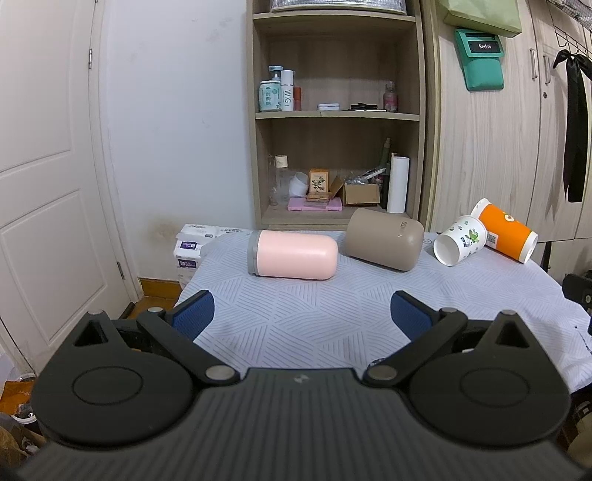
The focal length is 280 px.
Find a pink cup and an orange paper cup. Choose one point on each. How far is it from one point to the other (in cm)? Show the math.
Pink cup: pixel (274, 252), depth ≈ 34.7 cm
Orange paper cup: pixel (508, 236), depth ≈ 38.2 cm
Difference across the image ≈ 40.0 cm
Depth difference = 38.2 − 34.7 = 3.5 cm
Total distance = √(difference across the image² + depth difference²) = √(40.0² + 3.5²) = 40.2 cm
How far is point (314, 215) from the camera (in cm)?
84.4
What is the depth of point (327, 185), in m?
0.95
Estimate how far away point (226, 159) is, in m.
1.11
